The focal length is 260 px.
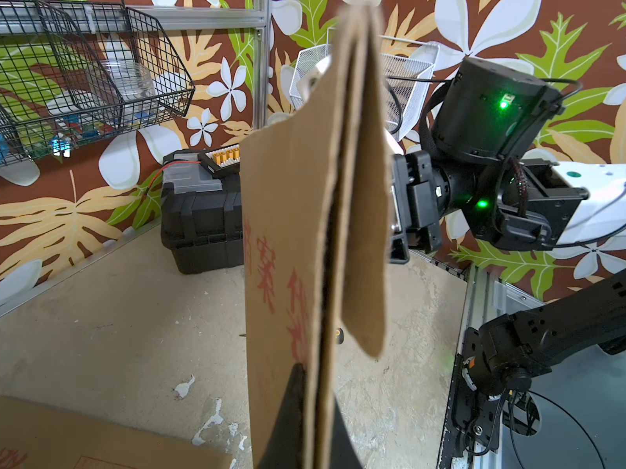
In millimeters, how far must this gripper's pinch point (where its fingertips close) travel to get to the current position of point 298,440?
32

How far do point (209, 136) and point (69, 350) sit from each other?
0.530 meters

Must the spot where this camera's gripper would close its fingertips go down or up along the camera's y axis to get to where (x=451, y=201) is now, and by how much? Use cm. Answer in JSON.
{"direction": "up", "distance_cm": 7.6}

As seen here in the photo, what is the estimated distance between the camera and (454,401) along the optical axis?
46.4 cm

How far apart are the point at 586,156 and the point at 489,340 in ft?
1.214

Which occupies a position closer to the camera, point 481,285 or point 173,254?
point 173,254

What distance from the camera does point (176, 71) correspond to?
1.835 ft

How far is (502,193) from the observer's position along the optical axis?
0.742ft

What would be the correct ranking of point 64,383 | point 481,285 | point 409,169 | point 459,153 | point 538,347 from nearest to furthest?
point 409,169 → point 459,153 → point 538,347 → point 64,383 → point 481,285

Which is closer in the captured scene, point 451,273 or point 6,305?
point 6,305

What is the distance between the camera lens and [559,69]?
0.445m

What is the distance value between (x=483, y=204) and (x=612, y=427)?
0.575 m

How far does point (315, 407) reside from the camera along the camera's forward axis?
6.8cm

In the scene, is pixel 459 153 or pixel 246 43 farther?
pixel 246 43

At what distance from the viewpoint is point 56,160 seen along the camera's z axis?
1.483 feet

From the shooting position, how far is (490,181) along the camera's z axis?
0.755 feet

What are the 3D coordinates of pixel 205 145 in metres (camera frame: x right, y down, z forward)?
(-0.295, -0.231, 0.720)

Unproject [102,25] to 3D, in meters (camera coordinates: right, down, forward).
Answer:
(-0.325, -0.303, 0.398)

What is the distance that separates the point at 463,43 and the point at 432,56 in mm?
56

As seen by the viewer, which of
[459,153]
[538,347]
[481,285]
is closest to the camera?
[459,153]

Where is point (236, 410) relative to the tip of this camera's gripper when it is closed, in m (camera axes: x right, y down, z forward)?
(-0.116, 0.204, 0.309)

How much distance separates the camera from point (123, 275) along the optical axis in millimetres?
532

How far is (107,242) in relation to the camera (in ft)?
1.956

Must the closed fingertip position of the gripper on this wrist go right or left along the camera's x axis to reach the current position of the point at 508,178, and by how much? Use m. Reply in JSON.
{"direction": "right", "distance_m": 0.164}

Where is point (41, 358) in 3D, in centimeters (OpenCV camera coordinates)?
(-42.6, 18.2, 41.1)

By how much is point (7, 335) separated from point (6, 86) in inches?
14.17

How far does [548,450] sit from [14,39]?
0.986 metres
